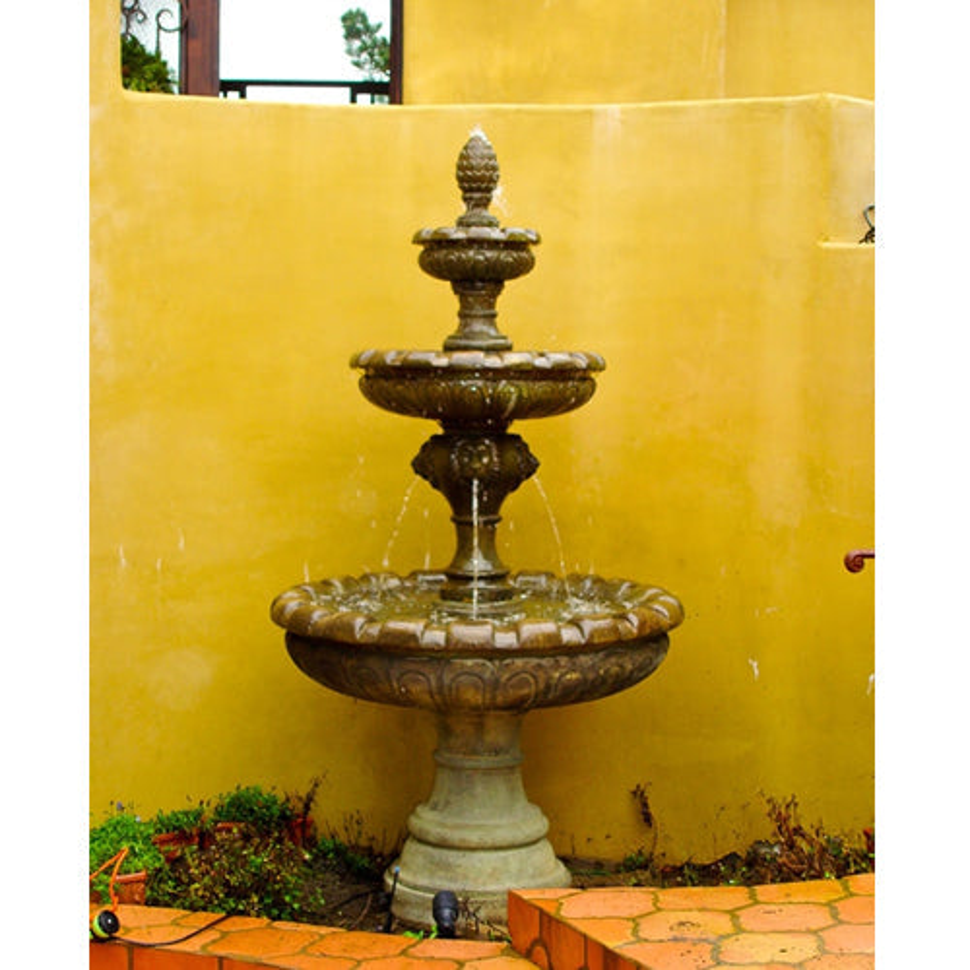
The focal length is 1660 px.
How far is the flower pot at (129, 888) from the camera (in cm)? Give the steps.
Edges: (131, 872), (131, 905)
Physical size ≈ 10.7 cm
Size in the image = 905 - 872 = 33 px
Distance = focal length × physical size / size in the image = 1660 × 10.7 / 33 = 538.2 cm
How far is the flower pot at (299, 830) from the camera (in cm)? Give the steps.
Edges: (301, 814), (301, 847)
Physical size ≈ 13.2 cm
Size in the image = 847 - 814 = 33 px
Distance = focal length × physical size / size in the image = 1660 × 13.2 / 33 = 664.0 cm
